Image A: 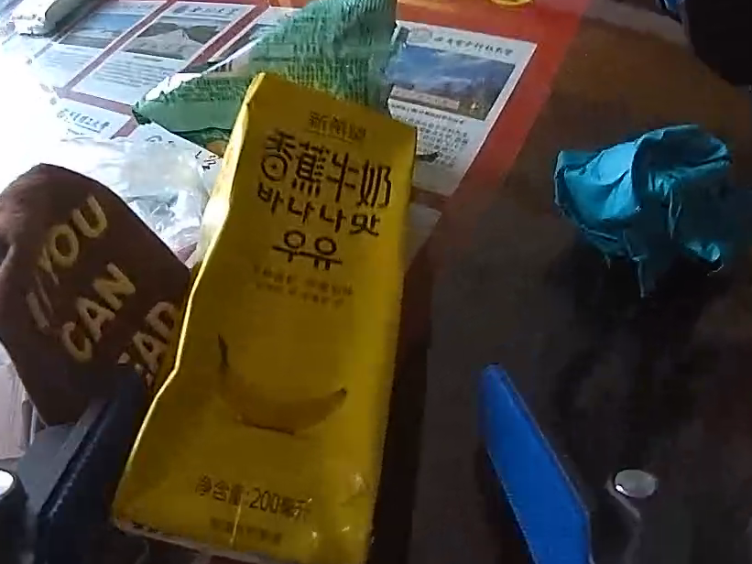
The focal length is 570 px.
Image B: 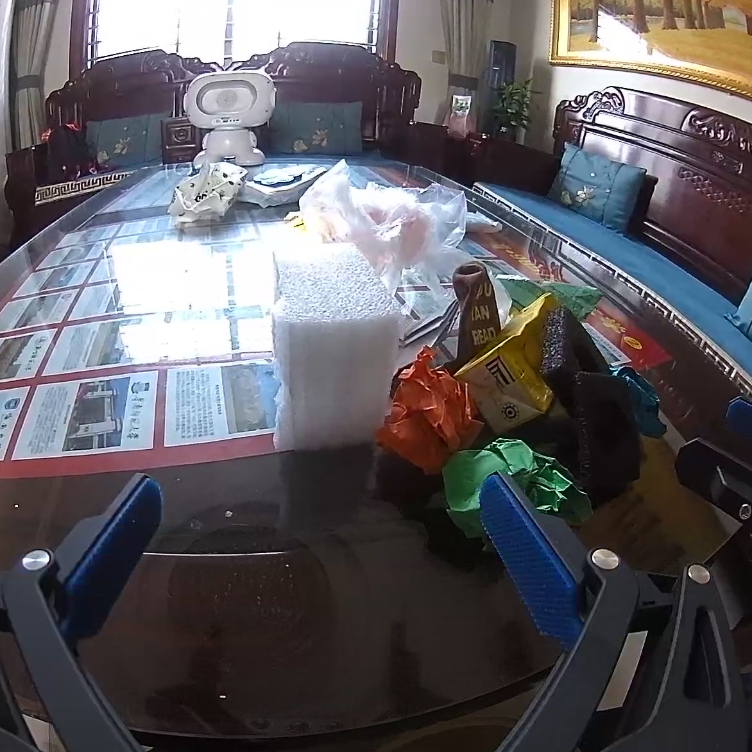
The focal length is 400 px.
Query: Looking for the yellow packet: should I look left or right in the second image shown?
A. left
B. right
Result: B.
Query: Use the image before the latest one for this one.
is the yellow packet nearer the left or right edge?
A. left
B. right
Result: A.
